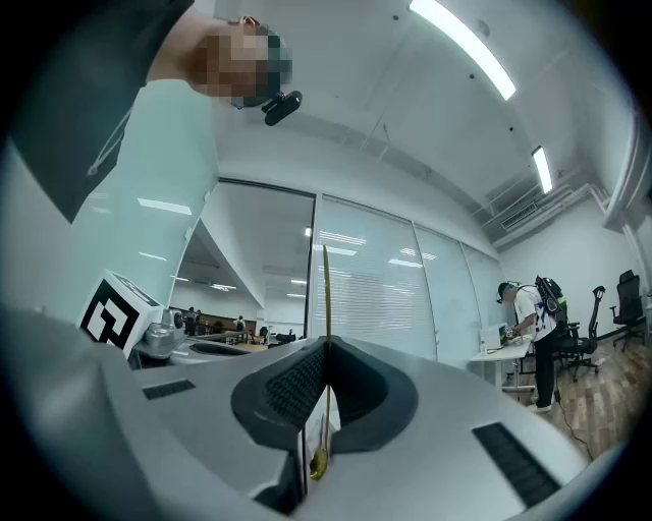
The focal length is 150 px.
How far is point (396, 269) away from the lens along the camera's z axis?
1.25 m

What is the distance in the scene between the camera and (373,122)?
53.55 inches

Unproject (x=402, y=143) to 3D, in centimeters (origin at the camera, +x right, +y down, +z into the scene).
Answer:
(96.4, -150.2, 159.3)

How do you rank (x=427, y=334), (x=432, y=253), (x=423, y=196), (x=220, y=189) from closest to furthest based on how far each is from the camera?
(x=427, y=334)
(x=220, y=189)
(x=432, y=253)
(x=423, y=196)

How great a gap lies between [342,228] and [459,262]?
1707 mm

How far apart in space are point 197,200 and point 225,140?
96.2 cm

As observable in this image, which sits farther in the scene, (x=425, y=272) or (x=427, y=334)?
(x=425, y=272)

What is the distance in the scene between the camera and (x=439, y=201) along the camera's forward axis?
2.06 metres

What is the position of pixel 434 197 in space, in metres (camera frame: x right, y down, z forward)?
(1.671, -0.979, 2.043)

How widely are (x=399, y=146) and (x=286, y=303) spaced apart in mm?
3435

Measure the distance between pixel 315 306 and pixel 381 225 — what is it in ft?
3.23

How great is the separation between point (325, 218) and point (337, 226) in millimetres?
117

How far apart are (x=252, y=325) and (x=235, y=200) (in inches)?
96.07

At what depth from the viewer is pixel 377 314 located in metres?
1.03

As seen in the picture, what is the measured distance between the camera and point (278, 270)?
3097mm

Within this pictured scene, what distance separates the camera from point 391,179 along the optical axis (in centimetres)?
176.9

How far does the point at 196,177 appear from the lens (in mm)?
696

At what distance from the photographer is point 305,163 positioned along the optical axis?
53.57 inches

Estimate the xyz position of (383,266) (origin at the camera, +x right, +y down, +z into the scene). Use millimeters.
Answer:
(451, 50, 1212)

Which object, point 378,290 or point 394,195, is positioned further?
point 394,195

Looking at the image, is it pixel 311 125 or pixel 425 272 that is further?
pixel 311 125

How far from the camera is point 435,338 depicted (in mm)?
1110

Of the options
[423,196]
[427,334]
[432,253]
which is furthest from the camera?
[423,196]
